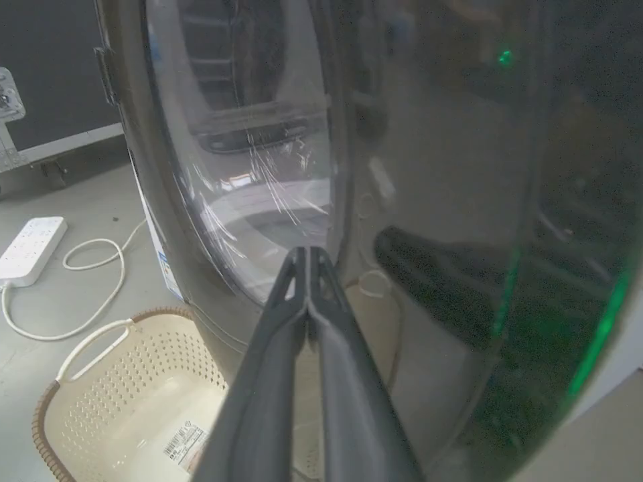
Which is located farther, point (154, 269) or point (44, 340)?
point (154, 269)

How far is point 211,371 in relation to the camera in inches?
21.07

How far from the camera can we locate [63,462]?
13.02 inches

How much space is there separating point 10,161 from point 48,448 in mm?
848

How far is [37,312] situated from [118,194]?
0.494 m

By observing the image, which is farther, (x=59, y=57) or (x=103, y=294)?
(x=59, y=57)

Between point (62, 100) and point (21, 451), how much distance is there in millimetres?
876

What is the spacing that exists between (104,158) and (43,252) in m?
0.605

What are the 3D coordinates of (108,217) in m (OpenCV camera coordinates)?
(-0.629, -0.071, 0.920)

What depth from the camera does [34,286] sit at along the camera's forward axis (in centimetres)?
69.0

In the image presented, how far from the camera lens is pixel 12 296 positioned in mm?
660

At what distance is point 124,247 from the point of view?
813 millimetres

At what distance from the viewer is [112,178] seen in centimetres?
109.8

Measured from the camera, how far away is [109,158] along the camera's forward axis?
47.55 inches

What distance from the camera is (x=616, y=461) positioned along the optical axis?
536mm

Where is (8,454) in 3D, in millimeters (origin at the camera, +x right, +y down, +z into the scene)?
(-470, 324, 437)

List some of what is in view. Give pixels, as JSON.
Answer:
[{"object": "door", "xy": [442, 201]}]

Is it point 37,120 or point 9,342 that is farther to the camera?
point 37,120
